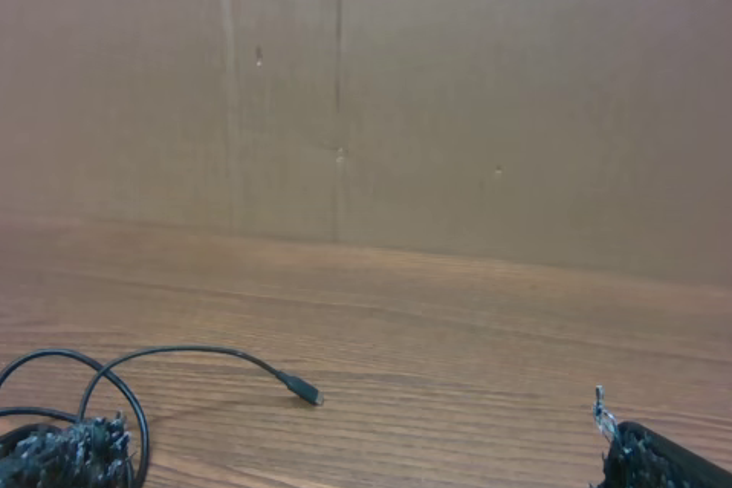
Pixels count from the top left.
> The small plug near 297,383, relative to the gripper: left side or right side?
Left
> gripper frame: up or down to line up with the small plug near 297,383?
Down
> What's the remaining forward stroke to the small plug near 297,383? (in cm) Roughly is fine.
Around 24 centimetres
